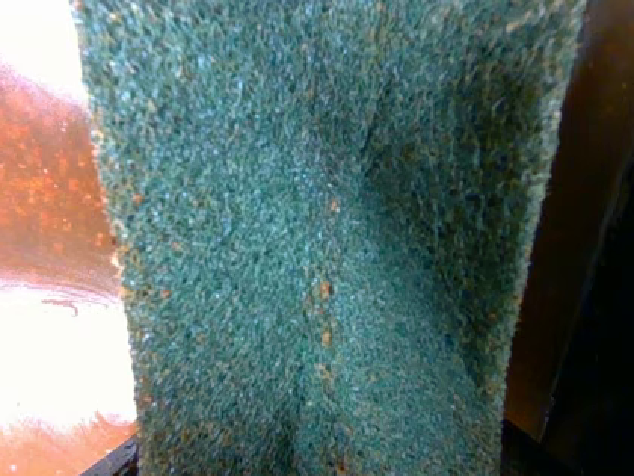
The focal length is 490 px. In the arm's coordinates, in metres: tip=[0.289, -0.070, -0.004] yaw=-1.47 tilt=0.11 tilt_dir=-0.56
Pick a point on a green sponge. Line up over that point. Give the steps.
Green sponge: pixel (332, 241)
Where the gripper would land: (328, 446)
Gap right in the image ≈ -0.001 m
Gap up in the image ≈ 0.042 m
Image right, in the arm's axes = (cos(yaw), sin(yaw)) = (cos(-1.47), sin(-1.47)) = (0.101, -0.995)
Image up, in the arm's axes = (-sin(yaw), cos(yaw)) = (0.995, 0.101)
Move = gap right × image right + gap up × image up = -0.001 × (0.101, -0.995) + 0.042 × (0.995, 0.101) = (0.042, 0.005) m
Target = tip + move = (0.289, -0.070) + (0.042, 0.005) = (0.331, -0.065) m
Distance to move = √(0.042² + 0.005²) = 0.042 m
Already lined up (within 0.02 m)? 0.042 ≥ 0.02, so no
